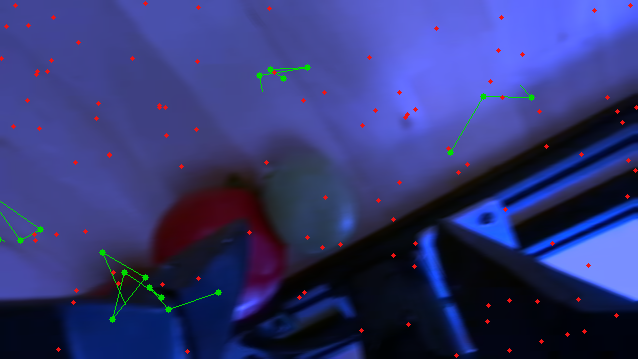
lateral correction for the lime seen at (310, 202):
Left.
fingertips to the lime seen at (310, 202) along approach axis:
4 centimeters.
